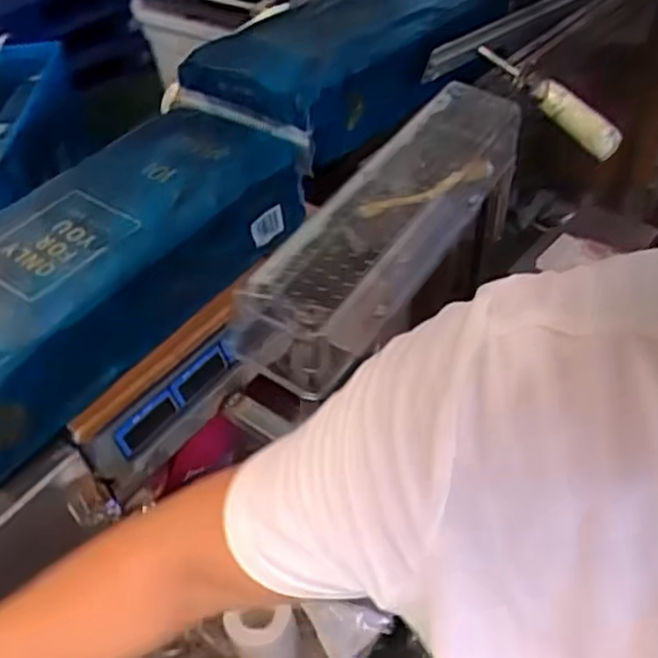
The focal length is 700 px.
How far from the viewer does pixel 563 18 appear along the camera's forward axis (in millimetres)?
1230

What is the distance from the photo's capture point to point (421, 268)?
49.6 cm

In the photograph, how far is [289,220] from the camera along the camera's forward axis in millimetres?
923

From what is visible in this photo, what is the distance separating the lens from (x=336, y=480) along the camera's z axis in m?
0.294

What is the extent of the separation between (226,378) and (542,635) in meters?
0.621

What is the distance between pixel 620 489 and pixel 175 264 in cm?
61.9

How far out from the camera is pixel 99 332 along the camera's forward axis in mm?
707

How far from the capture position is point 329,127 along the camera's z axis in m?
0.930

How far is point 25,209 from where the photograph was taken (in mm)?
812

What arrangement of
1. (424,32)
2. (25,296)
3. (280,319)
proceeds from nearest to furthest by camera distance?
1. (280,319)
2. (25,296)
3. (424,32)

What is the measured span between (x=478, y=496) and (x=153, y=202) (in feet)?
2.106

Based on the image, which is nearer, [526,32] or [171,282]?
[171,282]

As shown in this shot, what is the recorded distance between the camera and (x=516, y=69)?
1.188 m

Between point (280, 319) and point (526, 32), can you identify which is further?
point (526, 32)

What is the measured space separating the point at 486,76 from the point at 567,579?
1021 millimetres

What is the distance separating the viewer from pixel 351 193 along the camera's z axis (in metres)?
0.470

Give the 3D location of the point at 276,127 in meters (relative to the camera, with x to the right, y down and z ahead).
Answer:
(-0.067, -0.259, 0.896)

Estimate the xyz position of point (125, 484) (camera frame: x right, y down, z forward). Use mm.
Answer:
(-225, 171, 770)

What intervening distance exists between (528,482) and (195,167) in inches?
27.03

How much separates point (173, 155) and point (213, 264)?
0.510ft

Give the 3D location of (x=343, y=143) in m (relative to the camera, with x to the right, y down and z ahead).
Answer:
(0.020, -0.252, 0.949)

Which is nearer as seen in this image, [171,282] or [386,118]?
[171,282]

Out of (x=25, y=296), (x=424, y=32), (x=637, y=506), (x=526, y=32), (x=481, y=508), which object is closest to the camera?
(x=637, y=506)
